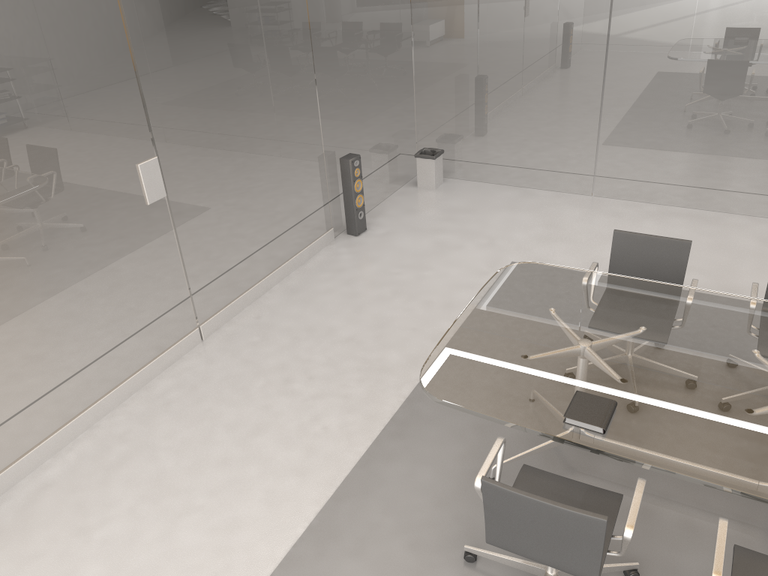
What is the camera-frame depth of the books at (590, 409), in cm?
261.4
